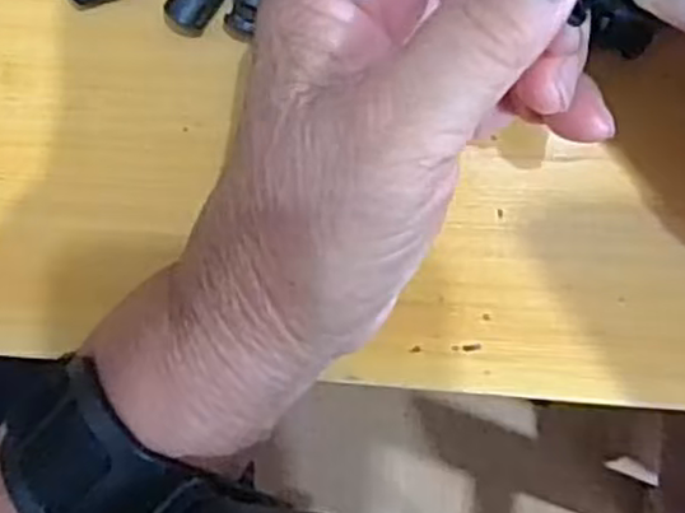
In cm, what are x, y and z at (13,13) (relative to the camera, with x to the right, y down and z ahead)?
(-10.2, -7.5, 25.2)

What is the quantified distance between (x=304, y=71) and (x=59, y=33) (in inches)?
4.30

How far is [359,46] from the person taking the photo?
0.620 ft

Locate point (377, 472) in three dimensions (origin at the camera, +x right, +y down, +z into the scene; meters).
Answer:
(0.025, 0.179, 0.789)

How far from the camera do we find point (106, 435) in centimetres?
20.7

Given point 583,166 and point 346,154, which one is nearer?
point 346,154

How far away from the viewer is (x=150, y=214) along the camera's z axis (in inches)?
10.03

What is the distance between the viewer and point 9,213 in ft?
0.841

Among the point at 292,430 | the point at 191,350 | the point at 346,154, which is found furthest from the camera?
the point at 292,430

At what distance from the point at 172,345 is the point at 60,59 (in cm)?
10.7

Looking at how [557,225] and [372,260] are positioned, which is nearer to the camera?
[372,260]

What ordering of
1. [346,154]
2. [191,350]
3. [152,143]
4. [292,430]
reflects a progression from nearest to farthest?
1. [346,154]
2. [191,350]
3. [152,143]
4. [292,430]

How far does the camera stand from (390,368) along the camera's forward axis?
0.264m

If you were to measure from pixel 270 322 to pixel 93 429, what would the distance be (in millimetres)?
52

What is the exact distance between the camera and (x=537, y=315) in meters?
0.262

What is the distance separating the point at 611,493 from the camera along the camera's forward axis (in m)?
0.786

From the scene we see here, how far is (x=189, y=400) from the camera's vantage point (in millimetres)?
205

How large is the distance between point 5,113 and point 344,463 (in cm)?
58.4

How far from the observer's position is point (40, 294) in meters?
0.259

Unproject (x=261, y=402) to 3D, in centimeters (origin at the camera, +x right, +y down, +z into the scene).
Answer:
(-2.0, 3.3, 21.1)

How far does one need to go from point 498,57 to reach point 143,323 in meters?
0.102

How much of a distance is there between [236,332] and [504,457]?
2.017 feet
